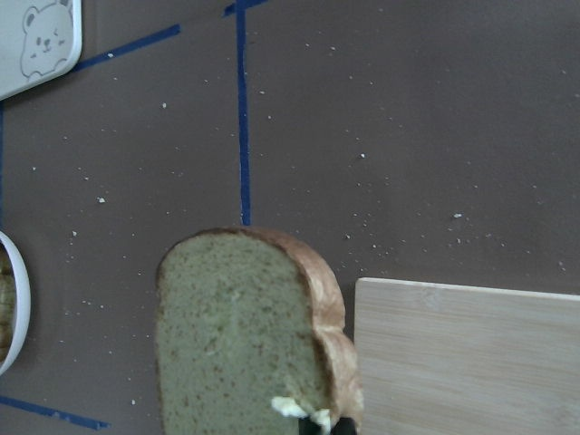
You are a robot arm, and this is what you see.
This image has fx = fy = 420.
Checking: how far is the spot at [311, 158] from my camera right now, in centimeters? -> 33.0 cm.
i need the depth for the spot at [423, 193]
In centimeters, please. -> 29.0 cm.
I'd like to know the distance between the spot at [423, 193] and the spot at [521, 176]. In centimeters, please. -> 6.0 cm.
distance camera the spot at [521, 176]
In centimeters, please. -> 26.3 cm.
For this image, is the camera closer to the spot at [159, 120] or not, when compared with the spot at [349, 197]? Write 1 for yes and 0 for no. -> 0
